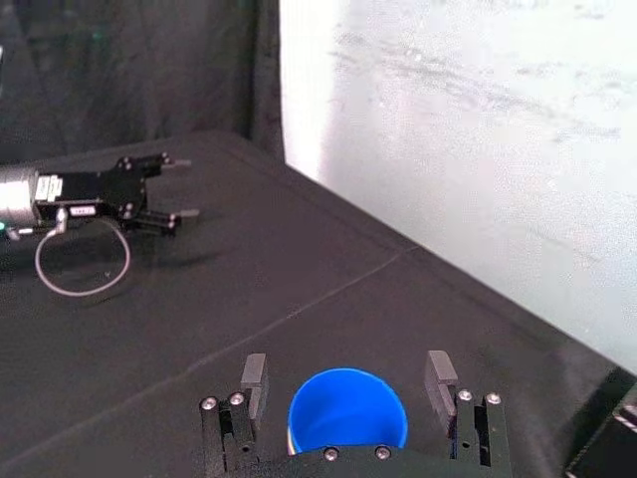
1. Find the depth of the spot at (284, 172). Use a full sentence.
The spot at (284, 172) has a depth from the camera of 0.714 m.
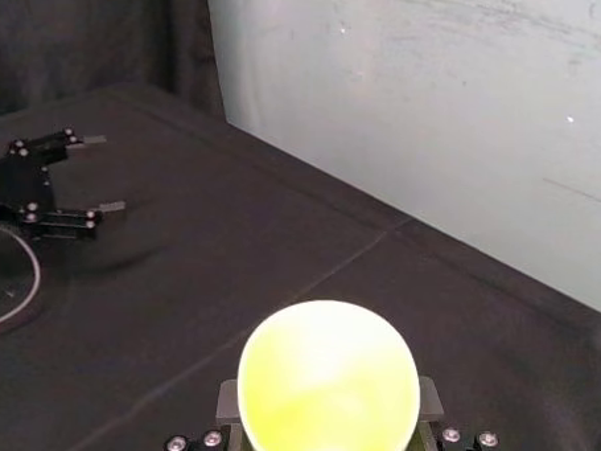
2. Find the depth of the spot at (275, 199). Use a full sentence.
The spot at (275, 199) has a depth from the camera of 0.587 m.
